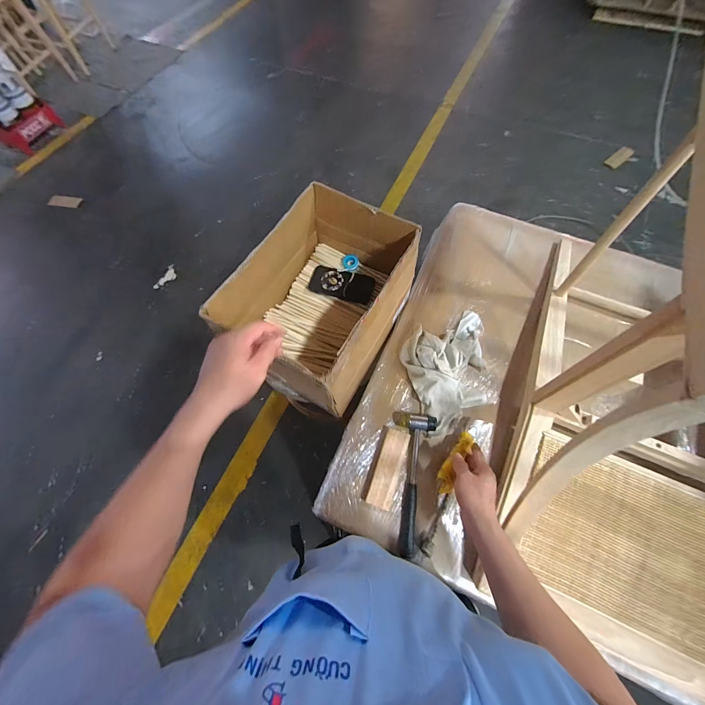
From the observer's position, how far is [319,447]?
4.457 ft

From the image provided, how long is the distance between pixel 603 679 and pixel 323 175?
2.401 meters

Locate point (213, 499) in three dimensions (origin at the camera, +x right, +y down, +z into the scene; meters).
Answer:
(-0.624, 0.656, 1.348)

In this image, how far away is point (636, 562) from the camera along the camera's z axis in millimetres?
561

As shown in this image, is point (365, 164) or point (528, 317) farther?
point (365, 164)

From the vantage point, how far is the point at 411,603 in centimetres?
29.3

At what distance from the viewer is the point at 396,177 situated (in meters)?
2.193

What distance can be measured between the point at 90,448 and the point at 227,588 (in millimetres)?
949

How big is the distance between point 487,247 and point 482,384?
46.2cm

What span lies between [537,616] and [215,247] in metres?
2.096

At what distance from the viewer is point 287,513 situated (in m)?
1.296

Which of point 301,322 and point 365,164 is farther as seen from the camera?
point 365,164

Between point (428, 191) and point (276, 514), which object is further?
point (428, 191)

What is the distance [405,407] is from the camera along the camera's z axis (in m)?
0.713

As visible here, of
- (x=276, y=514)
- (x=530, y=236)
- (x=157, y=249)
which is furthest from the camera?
(x=157, y=249)

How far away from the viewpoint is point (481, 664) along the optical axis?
229 millimetres

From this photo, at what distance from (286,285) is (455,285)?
1.558 ft

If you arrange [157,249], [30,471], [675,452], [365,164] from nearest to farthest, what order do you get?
1. [675,452]
2. [30,471]
3. [157,249]
4. [365,164]

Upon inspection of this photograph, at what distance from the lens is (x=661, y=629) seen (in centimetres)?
53.4

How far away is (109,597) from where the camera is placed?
26.1cm

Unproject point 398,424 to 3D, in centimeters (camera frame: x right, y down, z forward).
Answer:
(10.9, 16.9, 70.9)

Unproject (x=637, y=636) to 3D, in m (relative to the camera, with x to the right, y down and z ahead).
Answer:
(0.508, 0.507, 0.537)

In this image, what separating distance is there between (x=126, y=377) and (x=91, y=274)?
29.41 inches
